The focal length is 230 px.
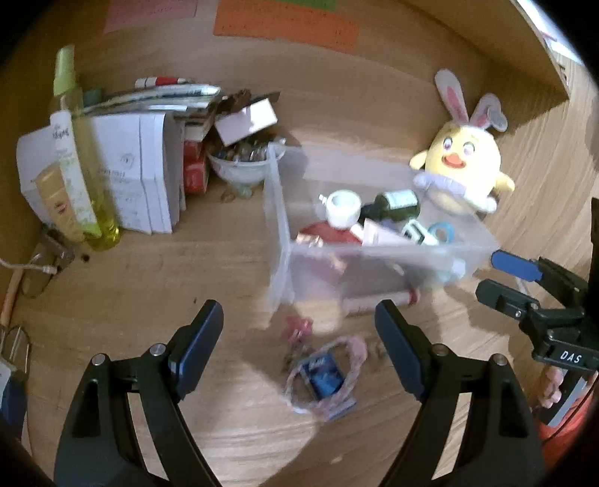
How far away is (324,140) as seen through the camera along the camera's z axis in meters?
0.363

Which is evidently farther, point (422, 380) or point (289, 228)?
point (289, 228)

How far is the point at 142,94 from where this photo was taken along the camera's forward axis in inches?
6.58

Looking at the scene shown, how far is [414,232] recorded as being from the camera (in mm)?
243

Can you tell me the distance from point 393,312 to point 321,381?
0.082m

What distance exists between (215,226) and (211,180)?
3.76 inches

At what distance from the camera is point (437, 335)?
0.620 feet

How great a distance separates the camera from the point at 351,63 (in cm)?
27.2

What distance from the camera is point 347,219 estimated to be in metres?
0.243

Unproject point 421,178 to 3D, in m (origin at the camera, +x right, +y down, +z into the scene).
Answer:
(0.187, -0.098, 0.308)

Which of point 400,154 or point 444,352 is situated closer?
point 444,352

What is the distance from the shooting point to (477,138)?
278 mm

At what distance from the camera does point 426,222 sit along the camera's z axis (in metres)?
0.329

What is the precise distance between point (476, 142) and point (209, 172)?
17.01 inches

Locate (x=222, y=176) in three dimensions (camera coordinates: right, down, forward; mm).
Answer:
(-98, -85, 276)

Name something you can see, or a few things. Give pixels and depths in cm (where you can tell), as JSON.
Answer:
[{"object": "red packet", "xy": [326, 234], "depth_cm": 22.4}, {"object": "yellow-green spray bottle", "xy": [81, 157]}, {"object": "dark green bottle", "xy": [397, 204], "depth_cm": 26.7}, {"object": "clear plastic bin", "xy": [279, 240]}, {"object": "pink bracelet", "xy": [326, 377]}, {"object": "white tape roll", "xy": [343, 204], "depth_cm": 25.3}]

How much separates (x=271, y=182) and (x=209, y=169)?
146 mm

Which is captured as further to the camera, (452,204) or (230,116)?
(452,204)
